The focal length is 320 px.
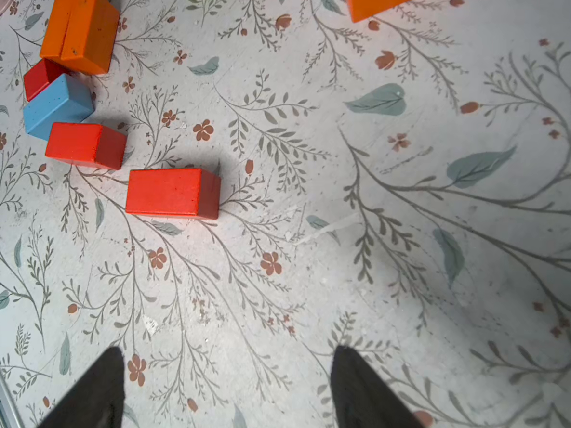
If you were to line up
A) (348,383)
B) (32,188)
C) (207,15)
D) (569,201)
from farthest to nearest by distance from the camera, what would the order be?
(32,188) → (207,15) → (569,201) → (348,383)

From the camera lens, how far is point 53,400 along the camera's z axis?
9.59 inches

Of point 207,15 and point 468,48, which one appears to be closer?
point 468,48

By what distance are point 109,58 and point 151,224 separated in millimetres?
155

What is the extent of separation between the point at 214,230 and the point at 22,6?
1.203ft

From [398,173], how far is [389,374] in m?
0.100

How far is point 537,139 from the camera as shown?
18.3 cm

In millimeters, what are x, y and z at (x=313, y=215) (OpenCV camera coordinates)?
(15, 0, 207)

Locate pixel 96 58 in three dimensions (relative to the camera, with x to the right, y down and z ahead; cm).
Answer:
(-16.8, -12.9, 25.3)

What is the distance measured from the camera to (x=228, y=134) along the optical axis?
0.229m

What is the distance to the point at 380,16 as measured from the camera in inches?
8.25

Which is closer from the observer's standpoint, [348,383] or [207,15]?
[348,383]

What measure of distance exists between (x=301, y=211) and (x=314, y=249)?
2.3cm

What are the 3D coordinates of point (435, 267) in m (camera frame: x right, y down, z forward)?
(0.075, 0.025, 0.188)

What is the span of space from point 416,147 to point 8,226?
35.9cm

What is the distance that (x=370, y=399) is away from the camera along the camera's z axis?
80 mm

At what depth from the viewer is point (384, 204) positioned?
197 millimetres

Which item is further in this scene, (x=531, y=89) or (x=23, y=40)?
(x=23, y=40)

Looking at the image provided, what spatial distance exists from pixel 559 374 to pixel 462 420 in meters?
0.045

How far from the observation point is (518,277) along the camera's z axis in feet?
0.587

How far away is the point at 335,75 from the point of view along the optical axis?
21.3 centimetres

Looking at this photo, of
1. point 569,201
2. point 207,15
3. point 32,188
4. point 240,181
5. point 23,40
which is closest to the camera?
point 569,201

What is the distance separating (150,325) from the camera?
22.8cm
